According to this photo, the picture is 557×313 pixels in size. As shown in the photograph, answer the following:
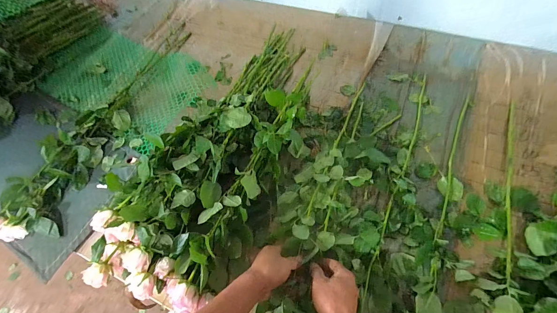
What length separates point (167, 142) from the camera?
61.4 centimetres

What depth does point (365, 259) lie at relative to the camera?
572mm

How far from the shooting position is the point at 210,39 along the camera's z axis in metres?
0.92

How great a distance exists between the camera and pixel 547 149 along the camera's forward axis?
665 millimetres

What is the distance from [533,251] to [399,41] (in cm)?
60.9

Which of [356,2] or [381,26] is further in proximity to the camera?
[356,2]

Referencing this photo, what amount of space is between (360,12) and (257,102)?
24.24 inches

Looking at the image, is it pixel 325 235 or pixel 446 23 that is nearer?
pixel 325 235

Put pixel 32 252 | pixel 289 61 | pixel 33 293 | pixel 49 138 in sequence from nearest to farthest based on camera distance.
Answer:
pixel 32 252 → pixel 49 138 → pixel 289 61 → pixel 33 293

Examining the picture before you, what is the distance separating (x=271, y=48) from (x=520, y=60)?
0.67m

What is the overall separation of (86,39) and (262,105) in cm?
66.8

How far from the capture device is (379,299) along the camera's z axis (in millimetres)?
530

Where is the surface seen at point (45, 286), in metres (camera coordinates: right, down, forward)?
(-1.024, 0.571, 1.190)

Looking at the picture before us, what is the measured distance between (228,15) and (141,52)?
0.33m

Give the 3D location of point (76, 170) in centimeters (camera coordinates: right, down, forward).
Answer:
(-49.2, 3.4, 66.1)

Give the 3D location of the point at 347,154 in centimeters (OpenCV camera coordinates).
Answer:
(15.5, -0.6, 66.1)

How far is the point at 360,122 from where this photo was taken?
28.74 inches

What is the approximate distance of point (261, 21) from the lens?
3.149 feet

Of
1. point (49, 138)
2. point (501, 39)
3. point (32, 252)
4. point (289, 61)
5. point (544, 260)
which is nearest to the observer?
point (544, 260)

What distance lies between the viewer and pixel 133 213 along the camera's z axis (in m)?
0.55

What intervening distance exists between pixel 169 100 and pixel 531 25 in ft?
3.52

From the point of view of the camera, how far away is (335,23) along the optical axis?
3.083ft
